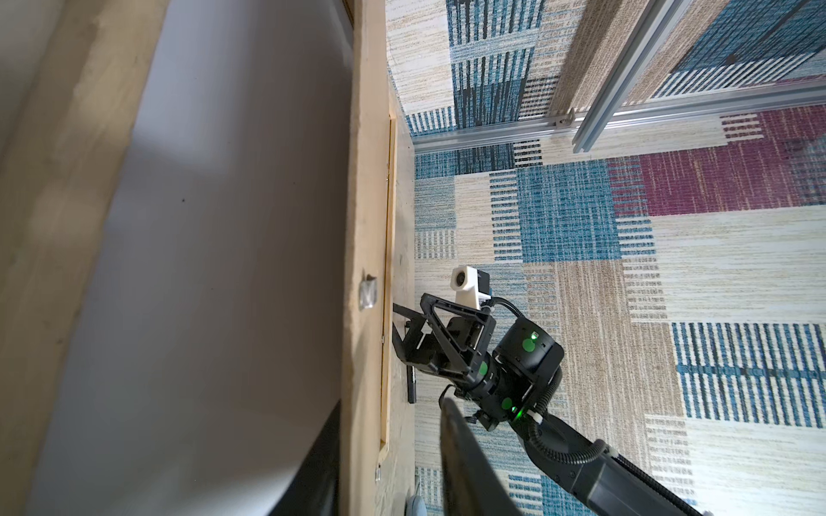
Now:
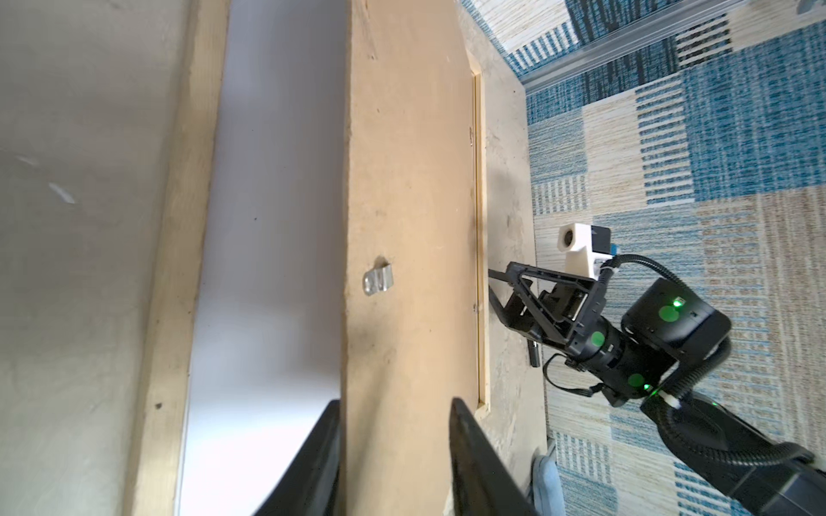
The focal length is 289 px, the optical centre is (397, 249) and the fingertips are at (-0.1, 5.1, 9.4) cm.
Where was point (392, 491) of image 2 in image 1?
out of view
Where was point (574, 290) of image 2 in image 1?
[473, 322]
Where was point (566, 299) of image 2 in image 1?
[467, 331]
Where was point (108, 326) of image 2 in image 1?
out of view
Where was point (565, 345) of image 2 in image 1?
[463, 375]
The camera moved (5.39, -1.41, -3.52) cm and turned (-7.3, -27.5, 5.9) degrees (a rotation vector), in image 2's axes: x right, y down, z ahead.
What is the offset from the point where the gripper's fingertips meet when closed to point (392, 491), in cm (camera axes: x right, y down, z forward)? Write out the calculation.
Match in image 1: out of view, so can't triangulate
Estimated depth ~ 10.6 cm
Right of the camera ~ -0.1 cm
Down from the camera ~ 8.3 cm
Offset = (right, down, depth) - fingertips = (-0.1, 8.3, 10.6) - (-0.1, 5.1, 9.4) = (0.0, 3.2, 1.2) cm
Between the fingers? no
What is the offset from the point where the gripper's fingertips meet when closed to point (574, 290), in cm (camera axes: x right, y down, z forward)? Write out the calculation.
Match in image 1: (473, 322)
Lens distortion: small
Corrected for the turn = (473, 322) rotated by (7.3, 27.5, -5.9) degrees = (662, 280)
Parallax in x = 662 - 574 = 88 px
Pixels from centre = 662 - 397 = 265 px
Depth = (focal length * move right - pixels from centre * move ahead) / parallax = (289 * 5.39 - 265 * (-3.52)) / 88 = (1557.71 - (-932.8)) / 88 = 2490.51 / 88 = 28.3 cm
Right of the camera ~ 17.5 cm
Down from the camera ~ 3.8 cm
Offset = (right, down, depth) - fingertips = (17.5, 3.8, 28.3) - (-0.1, 5.1, 9.4) = (17.6, -1.3, 18.9) cm
Between the fingers? no
